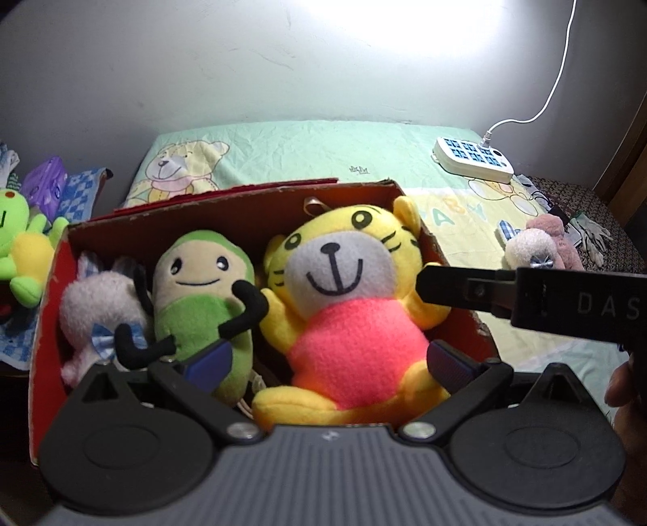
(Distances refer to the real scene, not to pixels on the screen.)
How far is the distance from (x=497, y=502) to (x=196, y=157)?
55.1 cm

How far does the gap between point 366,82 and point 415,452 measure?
654mm

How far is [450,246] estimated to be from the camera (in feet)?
1.31

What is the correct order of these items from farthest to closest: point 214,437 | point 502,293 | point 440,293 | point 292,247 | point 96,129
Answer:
point 96,129, point 292,247, point 440,293, point 502,293, point 214,437

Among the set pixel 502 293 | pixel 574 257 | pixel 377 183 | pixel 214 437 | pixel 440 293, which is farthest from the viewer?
pixel 574 257

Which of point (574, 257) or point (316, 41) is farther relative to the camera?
point (316, 41)

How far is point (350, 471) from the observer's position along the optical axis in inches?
1.89

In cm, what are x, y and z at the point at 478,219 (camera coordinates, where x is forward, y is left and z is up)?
(44.9, -23.6, 8.3)

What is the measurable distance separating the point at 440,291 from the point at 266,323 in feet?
0.40

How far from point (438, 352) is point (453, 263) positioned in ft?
0.94

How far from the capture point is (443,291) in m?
0.13

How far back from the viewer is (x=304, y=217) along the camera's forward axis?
0.25 m

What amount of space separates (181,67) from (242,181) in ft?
0.96

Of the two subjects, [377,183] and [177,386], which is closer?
[177,386]

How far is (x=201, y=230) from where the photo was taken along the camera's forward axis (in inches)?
8.97

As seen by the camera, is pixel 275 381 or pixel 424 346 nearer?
pixel 424 346

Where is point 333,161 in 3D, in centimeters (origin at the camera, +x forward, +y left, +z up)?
(49.0, 0.1, 18.5)

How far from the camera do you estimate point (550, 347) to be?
0.32 m

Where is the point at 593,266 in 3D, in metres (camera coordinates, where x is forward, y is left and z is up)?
(0.627, -0.746, 0.012)

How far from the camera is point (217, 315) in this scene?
16.7cm

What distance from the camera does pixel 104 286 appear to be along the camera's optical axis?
6.27 inches

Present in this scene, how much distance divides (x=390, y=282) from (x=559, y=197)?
3.327 ft

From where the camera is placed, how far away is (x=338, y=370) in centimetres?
17.0
